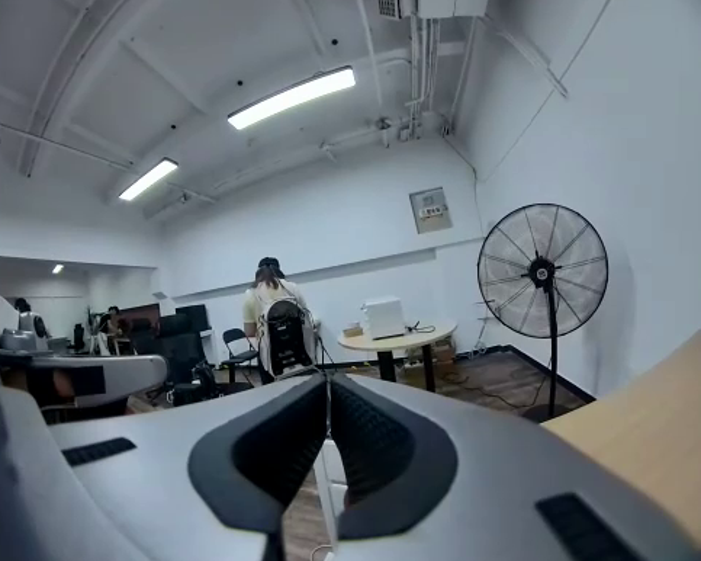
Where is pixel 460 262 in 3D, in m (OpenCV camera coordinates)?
(1.483, -0.233, 2.816)

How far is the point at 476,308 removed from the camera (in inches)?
109.86

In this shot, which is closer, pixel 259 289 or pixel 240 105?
pixel 259 289

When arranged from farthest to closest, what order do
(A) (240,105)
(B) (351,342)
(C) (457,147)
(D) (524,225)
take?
(C) (457,147)
(A) (240,105)
(B) (351,342)
(D) (524,225)

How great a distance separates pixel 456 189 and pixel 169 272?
5794 mm

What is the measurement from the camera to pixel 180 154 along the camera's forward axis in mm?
2453

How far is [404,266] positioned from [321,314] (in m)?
1.412

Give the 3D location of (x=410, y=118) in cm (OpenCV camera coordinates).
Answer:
(81.3, -207.7, 241.9)

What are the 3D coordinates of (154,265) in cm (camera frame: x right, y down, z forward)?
(-436.1, -30.3, 381.1)

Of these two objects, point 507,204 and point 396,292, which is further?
point 396,292

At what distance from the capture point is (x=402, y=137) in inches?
109.07

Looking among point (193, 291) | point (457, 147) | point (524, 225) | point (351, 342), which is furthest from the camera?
point (193, 291)

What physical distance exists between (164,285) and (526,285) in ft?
19.765

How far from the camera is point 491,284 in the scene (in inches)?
53.57

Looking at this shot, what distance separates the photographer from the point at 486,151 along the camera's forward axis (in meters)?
2.088

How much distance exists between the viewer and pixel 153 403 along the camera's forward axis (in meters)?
2.119

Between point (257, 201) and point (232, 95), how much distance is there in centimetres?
178.2

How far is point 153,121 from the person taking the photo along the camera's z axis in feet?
5.716

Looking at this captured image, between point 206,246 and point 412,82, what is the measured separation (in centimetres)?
423.4

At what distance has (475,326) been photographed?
2.807m

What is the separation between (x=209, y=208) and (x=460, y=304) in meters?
4.651

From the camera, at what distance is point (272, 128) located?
249.6 cm
